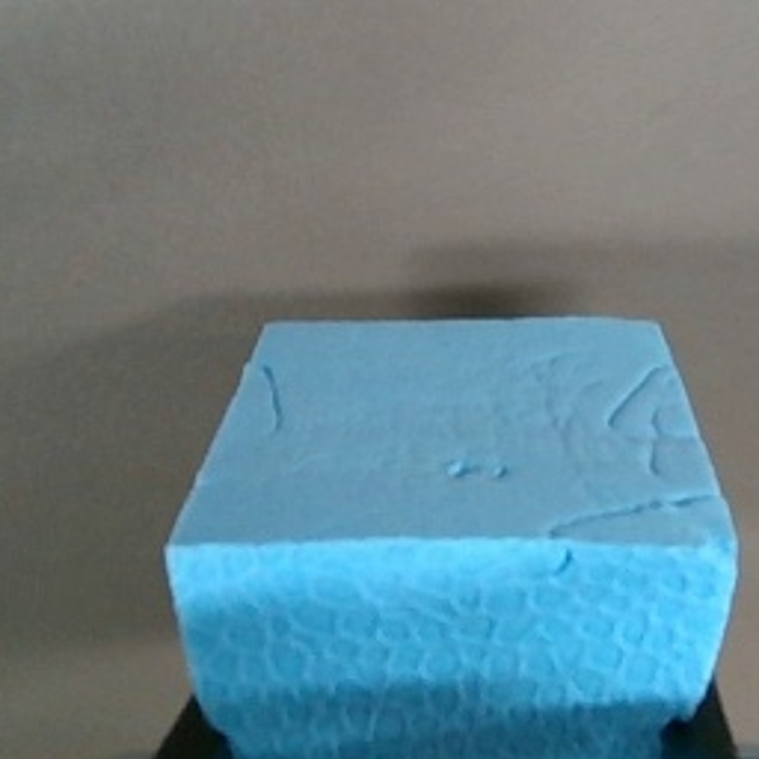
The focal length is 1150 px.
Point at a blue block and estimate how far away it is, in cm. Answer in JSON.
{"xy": [455, 538], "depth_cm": 12.2}
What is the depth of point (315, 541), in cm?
12.1
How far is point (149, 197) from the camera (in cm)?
19.4
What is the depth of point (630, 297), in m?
0.207
